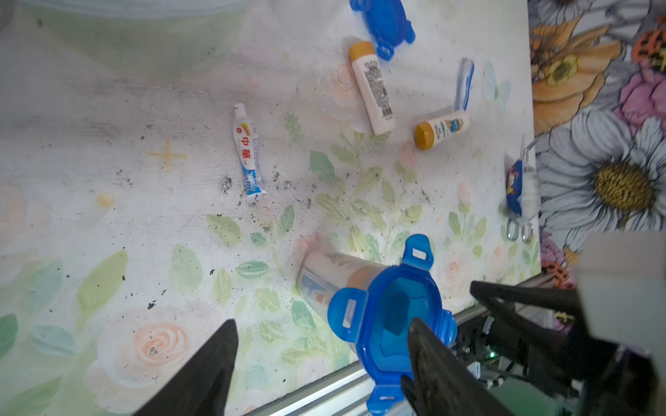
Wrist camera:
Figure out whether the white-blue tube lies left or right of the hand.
Left.
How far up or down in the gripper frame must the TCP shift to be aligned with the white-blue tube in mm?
Up: 19mm.
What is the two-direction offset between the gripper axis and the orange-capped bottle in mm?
Right: 66mm, then up: 73mm.
